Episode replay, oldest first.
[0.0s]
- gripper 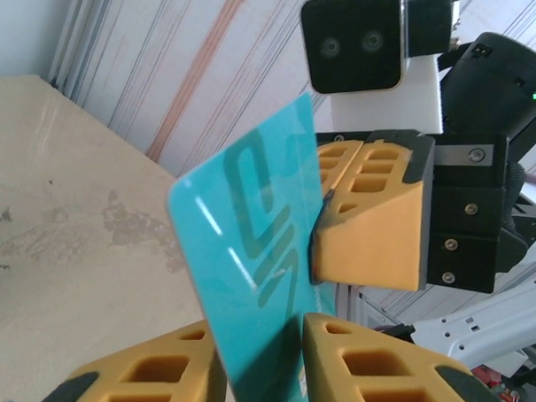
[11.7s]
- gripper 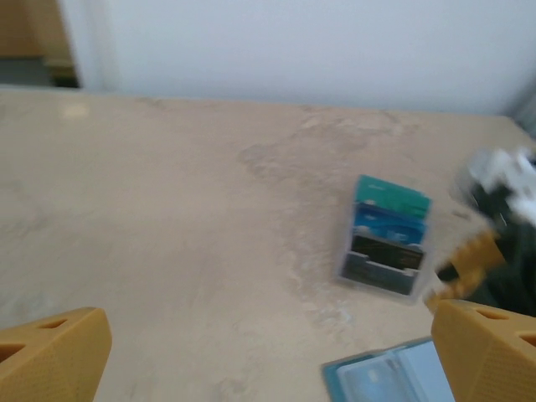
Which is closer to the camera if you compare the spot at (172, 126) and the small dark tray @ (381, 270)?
the small dark tray @ (381, 270)
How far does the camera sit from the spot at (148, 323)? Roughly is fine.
32 cm
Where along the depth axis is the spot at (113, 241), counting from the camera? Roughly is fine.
37 cm
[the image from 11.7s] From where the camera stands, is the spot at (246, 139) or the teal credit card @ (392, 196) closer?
the teal credit card @ (392, 196)
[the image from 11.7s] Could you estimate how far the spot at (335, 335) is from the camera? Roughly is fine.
35 cm
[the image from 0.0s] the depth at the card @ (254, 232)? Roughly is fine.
7 cm
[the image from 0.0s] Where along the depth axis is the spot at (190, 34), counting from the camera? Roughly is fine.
66 cm
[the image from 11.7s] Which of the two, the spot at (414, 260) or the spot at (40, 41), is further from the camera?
the spot at (40, 41)
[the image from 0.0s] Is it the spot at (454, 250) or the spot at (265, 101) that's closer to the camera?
the spot at (454, 250)
